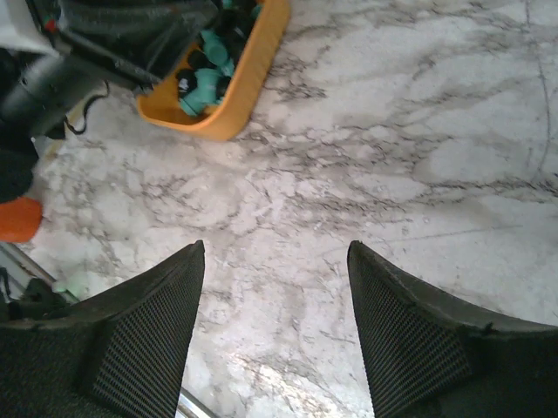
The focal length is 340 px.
checking depth order, pixel (219, 21) or pixel (155, 127) nearer the camera? Pixel (219, 21).
Find the depth of pixel (248, 380). Approx. 364 millimeters.
Pixel (323, 234) is how far from the camera? Approx. 368 millimeters.
Let me know the depth of pixel (513, 43). Approx. 335 millimeters.
Relative to the camera, is pixel (534, 310) farther off than pixel (141, 138)? Reply YES or NO. NO.
